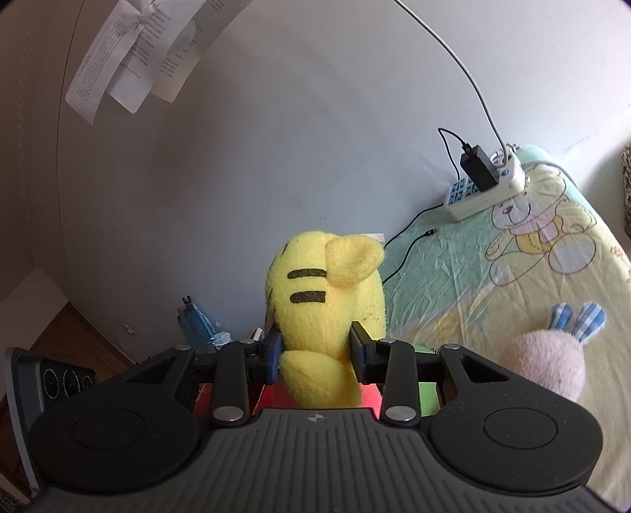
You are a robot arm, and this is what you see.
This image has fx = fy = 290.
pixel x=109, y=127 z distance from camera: 723 mm
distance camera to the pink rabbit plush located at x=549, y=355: 149 mm
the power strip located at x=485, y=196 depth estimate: 423 mm
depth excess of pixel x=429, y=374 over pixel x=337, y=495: 49 mm
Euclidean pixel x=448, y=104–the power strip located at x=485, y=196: 200 mm
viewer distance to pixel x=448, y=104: 472 mm
